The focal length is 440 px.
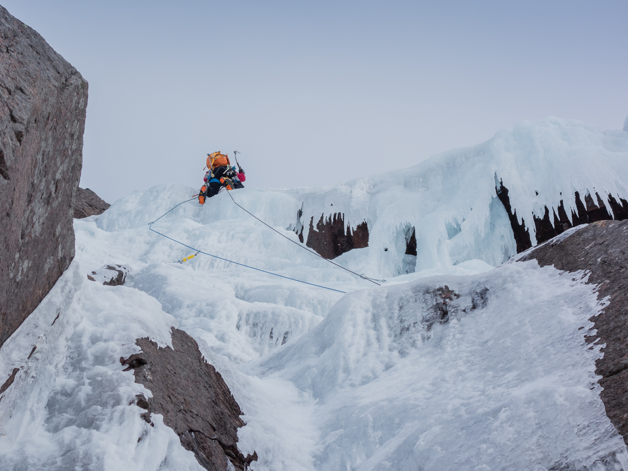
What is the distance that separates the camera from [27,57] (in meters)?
2.48

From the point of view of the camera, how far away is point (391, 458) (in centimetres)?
285

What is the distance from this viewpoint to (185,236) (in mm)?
12340

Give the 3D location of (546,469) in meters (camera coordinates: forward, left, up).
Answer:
(2.14, -1.11, -1.12)

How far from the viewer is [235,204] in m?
14.8

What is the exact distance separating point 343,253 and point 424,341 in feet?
31.0

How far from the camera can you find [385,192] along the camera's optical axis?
14.0 metres

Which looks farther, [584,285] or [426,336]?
[426,336]

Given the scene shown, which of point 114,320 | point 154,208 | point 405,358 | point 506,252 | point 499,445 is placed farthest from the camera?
point 154,208

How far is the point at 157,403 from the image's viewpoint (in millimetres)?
2519

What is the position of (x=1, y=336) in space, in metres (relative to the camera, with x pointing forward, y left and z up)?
(2.33, 1.66, -0.54)

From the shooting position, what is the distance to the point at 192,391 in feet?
9.78

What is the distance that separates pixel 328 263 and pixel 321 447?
371 inches

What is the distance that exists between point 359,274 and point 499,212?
430 cm

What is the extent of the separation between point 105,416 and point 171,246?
990 centimetres

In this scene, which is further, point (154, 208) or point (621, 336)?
point (154, 208)

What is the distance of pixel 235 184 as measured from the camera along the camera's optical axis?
54.6 ft

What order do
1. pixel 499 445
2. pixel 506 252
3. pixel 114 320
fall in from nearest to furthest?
pixel 499 445 → pixel 114 320 → pixel 506 252

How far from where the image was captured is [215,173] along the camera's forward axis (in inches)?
642

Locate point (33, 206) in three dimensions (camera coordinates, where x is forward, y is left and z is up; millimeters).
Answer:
(2607, 1668, 170)

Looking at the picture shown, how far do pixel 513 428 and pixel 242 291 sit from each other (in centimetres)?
733

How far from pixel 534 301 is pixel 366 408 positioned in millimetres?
1644

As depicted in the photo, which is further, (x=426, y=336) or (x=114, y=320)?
(x=426, y=336)
